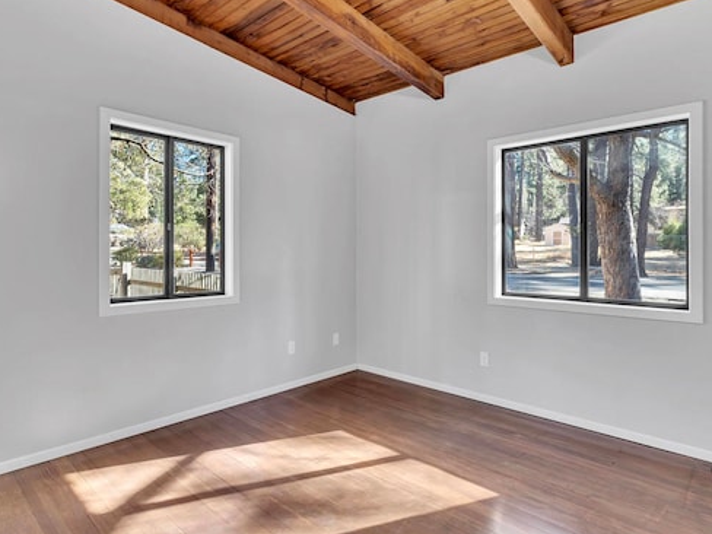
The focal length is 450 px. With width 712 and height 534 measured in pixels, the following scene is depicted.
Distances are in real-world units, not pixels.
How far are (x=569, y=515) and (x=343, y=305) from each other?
2926 millimetres

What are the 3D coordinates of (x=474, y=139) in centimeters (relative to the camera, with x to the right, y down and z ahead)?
(104, -112, 398)

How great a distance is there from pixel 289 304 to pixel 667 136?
3.27 metres

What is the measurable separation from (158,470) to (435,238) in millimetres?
2908

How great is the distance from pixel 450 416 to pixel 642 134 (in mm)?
2506

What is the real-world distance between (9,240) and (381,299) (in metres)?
3.21

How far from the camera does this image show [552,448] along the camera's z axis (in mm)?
3092

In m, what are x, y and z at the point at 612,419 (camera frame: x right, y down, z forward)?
(1.81, 1.08, 3.31)

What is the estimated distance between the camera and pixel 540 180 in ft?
12.4

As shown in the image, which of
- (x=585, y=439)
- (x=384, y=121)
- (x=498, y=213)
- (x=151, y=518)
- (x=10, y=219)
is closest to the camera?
(x=151, y=518)

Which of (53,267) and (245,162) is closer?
(53,267)

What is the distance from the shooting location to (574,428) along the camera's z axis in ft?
11.3

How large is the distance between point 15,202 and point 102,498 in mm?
1819

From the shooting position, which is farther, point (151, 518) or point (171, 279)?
point (171, 279)

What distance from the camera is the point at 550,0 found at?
3037 millimetres

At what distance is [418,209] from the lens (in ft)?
14.5

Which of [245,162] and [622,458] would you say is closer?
[622,458]

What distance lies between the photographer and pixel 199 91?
3590mm

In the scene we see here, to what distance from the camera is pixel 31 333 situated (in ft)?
9.14

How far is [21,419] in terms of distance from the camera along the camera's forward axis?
2.75 metres

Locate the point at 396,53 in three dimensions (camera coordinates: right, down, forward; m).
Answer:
(0.32, -1.74, 3.64)

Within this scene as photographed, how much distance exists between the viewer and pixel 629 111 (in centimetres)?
317

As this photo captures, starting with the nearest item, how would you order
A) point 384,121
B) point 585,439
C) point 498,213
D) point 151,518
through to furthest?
point 151,518 < point 585,439 < point 498,213 < point 384,121
